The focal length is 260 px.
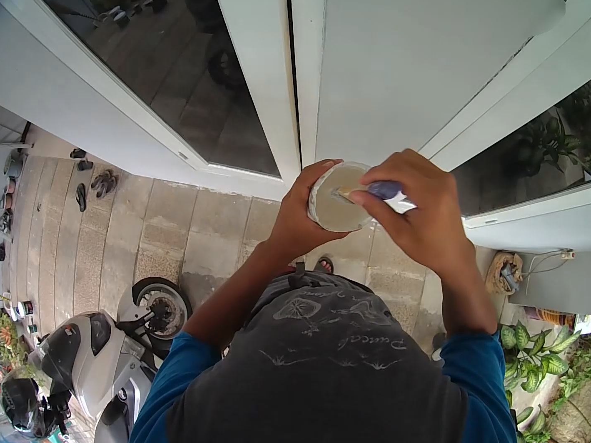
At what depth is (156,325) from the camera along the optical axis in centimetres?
118.2

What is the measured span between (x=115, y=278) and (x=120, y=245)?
251mm

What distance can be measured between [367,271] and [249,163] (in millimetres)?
1005

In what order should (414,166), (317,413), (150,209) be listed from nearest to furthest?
(317,413) < (414,166) < (150,209)

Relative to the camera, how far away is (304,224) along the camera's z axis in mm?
337

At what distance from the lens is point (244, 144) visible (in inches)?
62.96

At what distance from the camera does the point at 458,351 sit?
29.1cm

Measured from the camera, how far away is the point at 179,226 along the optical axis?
1.59 metres

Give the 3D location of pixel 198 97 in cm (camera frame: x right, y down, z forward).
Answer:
(-71.9, -90.2, 162.6)

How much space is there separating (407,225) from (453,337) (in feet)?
0.84

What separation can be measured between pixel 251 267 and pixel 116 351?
3.281 ft

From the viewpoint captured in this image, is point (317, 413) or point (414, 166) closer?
point (317, 413)

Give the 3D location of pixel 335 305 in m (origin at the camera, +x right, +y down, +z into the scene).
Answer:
(0.057, 0.122, 0.355)

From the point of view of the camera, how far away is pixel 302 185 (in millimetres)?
325

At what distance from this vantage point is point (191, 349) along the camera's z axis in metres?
0.33

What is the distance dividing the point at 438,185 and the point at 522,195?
2.17 metres

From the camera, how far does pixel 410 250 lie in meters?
0.22

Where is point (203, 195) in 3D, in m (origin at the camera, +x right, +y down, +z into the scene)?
(-0.606, -0.169, 1.610)

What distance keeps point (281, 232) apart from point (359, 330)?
16.9cm

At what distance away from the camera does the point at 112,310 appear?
1555 mm

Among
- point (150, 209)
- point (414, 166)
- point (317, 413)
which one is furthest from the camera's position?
point (150, 209)

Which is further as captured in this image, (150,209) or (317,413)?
(150,209)
